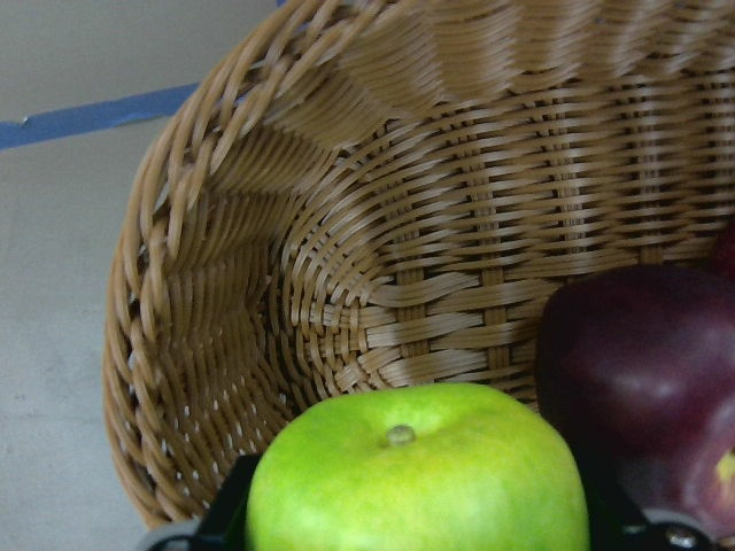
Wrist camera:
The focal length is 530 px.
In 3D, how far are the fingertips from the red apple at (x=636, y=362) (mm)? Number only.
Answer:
72
